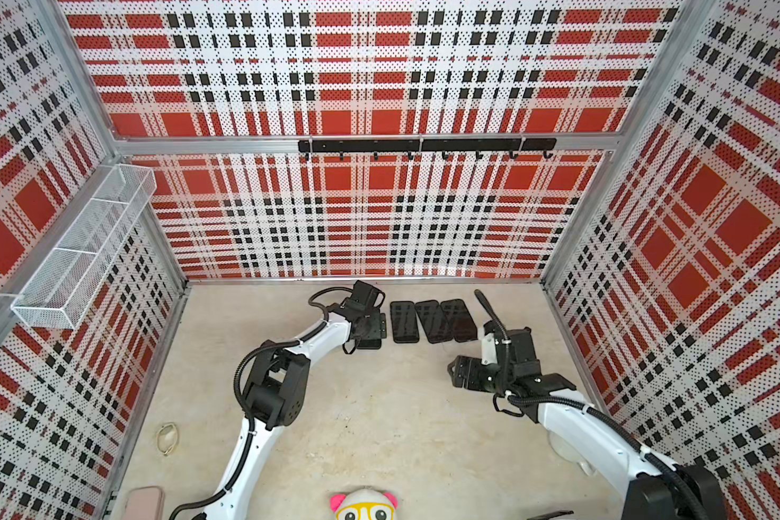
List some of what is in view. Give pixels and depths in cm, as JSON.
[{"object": "black phone case", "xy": [404, 313], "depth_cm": 113.1}, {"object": "white-edged phone", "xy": [459, 317], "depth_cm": 115.7}, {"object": "black phone case", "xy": [432, 316], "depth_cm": 112.1}, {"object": "white wire mesh basket", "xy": [58, 294], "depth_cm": 69.3}, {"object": "pink panda plush toy", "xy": [366, 519], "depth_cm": 72.2}]
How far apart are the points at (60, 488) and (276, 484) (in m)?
0.42
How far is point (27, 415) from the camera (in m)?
0.68
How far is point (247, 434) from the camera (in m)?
0.65
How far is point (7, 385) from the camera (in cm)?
64.3
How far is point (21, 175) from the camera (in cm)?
67.4
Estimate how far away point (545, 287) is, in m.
1.25
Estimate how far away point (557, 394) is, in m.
0.59
